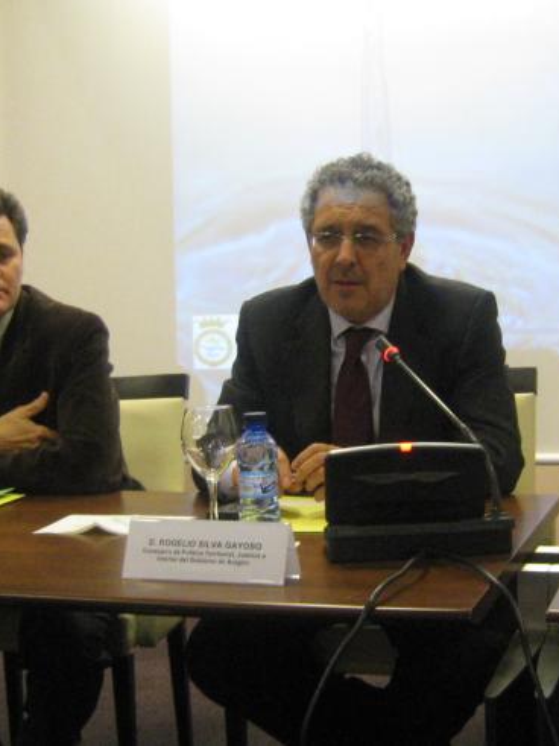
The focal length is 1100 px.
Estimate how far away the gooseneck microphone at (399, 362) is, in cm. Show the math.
Edges: (379, 339), (502, 508)
Actual span parallel to the image plane ≈ 32.9 cm
Span in pixels = √((502 − 379)² + (508 − 339)²) = 209 px
Depth = focal length × actual span / span in pixels = 1100 × 32.9 / 209 = 173.2 cm
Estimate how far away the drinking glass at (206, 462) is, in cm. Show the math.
Edges: (210, 406), (210, 519)
Actual span parallel to the image plane ≈ 18.5 cm
Span in pixels = 519 − 406 = 113 px
Depth = focal length × actual span / span in pixels = 1100 × 18.5 / 113 = 180.1 cm
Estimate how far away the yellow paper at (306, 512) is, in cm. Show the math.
Edges: (281, 514), (325, 514)
Actual span parallel to the image plane ≈ 7.5 cm
Span in pixels = 325 − 281 = 44 px
Depth = focal length × actual span / span in pixels = 1100 × 7.5 / 44 = 187.5 cm
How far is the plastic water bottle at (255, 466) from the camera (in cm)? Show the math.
Edges: (255, 412), (260, 521)
Actual span parallel to the image plane ≈ 17.6 cm
Span in pixels = √((260 − 255)² + (521 − 412)²) = 109 px
Depth = focal length × actual span / span in pixels = 1100 × 17.6 / 109 = 177.6 cm
